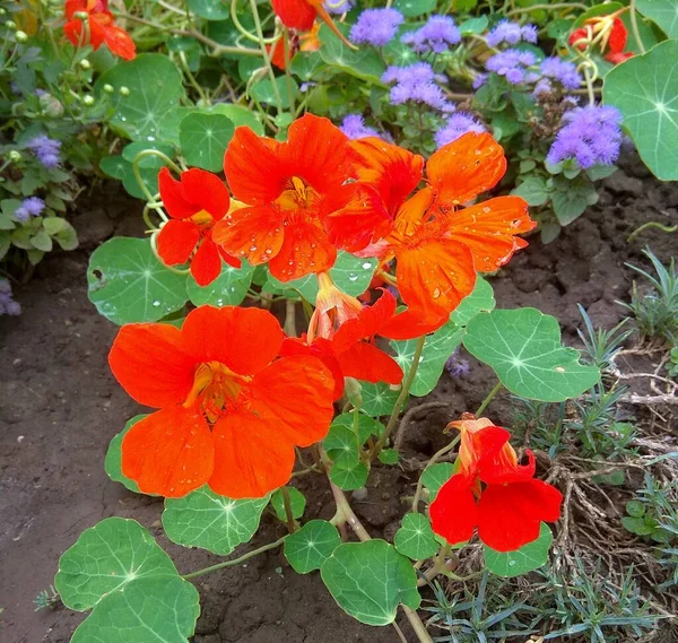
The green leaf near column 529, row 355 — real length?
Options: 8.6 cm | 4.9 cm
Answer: 4.9 cm
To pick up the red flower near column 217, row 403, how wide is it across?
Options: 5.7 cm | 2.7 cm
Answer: 5.7 cm
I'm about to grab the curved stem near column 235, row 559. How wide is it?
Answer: 0.2 cm
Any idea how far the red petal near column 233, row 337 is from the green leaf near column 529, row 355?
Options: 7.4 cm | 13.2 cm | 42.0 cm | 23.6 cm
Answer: 13.2 cm
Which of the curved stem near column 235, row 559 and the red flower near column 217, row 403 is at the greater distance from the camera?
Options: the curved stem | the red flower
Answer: the curved stem
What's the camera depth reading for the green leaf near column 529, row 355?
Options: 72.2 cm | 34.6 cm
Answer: 34.6 cm
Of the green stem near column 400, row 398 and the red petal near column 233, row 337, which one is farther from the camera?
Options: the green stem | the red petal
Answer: the green stem
